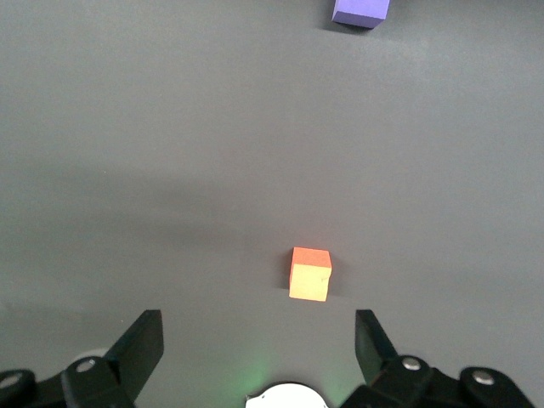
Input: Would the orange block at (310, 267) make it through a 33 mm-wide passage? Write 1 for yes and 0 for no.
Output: 0
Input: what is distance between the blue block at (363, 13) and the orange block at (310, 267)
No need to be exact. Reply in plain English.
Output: Best guess: 360 mm.
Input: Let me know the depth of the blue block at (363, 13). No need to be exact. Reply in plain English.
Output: Roughly 409 mm.
